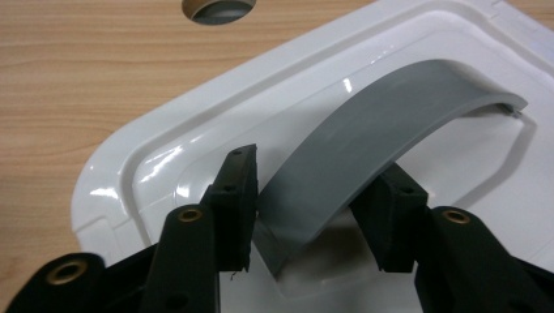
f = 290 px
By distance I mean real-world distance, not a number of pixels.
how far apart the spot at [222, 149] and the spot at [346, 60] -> 8.0 cm
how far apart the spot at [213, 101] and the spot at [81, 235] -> 7.7 cm
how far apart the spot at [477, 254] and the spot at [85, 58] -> 20.6 cm
